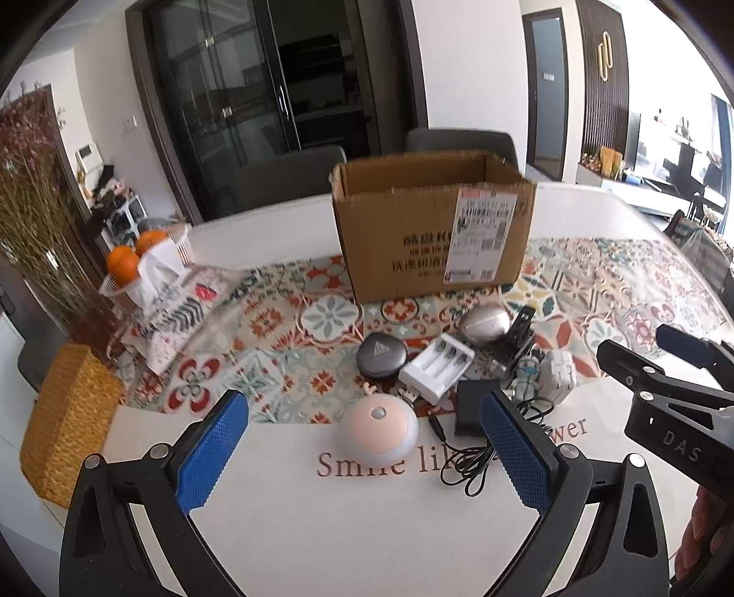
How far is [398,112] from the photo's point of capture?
4.399 ft

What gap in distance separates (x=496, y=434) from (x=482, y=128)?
1640mm

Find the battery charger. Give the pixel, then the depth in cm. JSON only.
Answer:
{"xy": [436, 368], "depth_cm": 28.3}

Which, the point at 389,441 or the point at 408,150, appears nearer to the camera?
the point at 389,441

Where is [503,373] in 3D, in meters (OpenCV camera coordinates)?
(0.145, 0.063, 0.262)

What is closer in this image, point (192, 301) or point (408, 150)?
point (192, 301)

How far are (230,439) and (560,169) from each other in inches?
135.92

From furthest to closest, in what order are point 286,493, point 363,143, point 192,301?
1. point 363,143
2. point 192,301
3. point 286,493

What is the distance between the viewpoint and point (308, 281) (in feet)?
1.442

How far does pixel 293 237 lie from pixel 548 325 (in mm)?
487

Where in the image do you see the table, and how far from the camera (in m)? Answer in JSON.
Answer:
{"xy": [321, 528], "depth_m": 0.195}

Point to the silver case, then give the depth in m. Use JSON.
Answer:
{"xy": [485, 323], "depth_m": 0.293}

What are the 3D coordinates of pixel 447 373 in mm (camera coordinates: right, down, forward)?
(87, 63, 278)

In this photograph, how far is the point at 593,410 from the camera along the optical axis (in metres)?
0.217

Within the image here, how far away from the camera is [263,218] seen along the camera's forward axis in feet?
2.160

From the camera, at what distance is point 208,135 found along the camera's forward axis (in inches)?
50.05

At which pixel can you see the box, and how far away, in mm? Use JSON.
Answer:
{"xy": [431, 234], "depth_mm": 306}

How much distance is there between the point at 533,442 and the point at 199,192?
6.673 feet

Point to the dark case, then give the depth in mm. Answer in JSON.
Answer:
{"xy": [381, 355], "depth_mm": 288}

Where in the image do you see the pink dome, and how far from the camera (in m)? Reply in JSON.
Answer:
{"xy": [377, 430], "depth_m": 0.225}

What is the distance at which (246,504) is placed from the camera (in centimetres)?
21.3

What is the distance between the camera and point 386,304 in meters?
0.377

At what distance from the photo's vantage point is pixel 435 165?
380 millimetres
